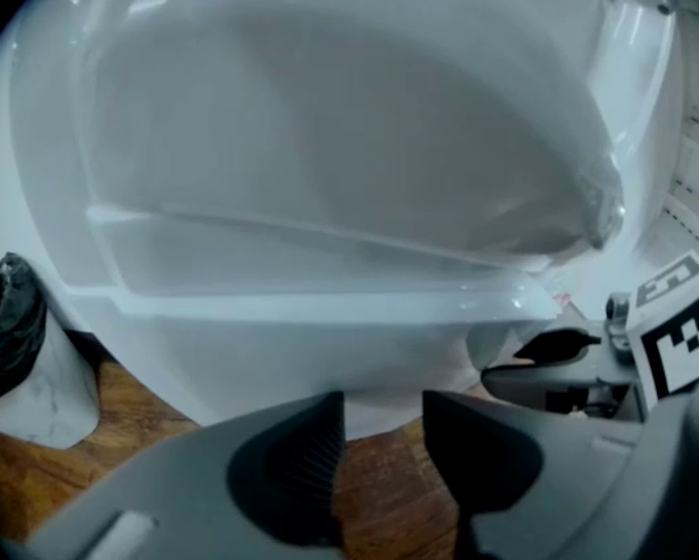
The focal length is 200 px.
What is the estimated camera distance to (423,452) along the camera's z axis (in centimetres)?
30.4

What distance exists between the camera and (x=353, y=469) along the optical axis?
26.6 cm

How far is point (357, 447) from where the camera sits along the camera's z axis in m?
0.298

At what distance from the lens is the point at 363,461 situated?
27.9cm

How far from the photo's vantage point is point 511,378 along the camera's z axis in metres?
0.103

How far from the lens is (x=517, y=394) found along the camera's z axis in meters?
0.100
